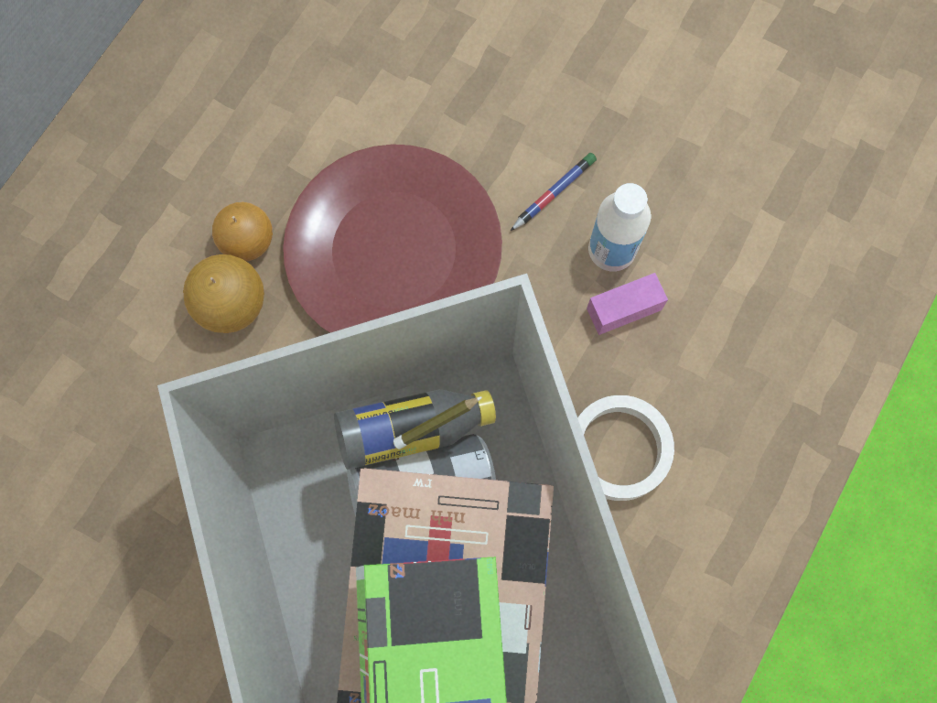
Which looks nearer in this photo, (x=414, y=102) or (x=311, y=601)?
(x=311, y=601)

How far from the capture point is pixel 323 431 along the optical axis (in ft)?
3.129

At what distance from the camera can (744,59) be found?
3.468ft

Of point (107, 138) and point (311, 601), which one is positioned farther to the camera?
point (107, 138)

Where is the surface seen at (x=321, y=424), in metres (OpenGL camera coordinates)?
(-0.145, -0.072, -0.956)

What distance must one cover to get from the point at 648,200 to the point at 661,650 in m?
0.453

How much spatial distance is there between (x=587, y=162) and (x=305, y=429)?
0.403 meters

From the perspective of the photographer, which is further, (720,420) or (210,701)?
(720,420)

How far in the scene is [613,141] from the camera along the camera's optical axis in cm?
103.4

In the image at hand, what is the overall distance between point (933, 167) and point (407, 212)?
558 millimetres

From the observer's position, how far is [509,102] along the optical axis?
104.8 centimetres

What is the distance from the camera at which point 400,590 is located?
0.696 m

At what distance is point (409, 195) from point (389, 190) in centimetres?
2.2

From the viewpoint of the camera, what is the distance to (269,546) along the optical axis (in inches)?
36.45

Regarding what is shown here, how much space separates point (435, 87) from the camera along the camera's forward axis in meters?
1.053

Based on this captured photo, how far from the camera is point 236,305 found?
0.927 metres

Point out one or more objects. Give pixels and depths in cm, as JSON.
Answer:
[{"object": "pencil", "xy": [435, 422], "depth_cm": 79.0}, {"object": "bottle", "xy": [619, 228], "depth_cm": 90.1}]

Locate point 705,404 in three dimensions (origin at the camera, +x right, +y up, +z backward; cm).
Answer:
(23.5, -5.2, -95.9)
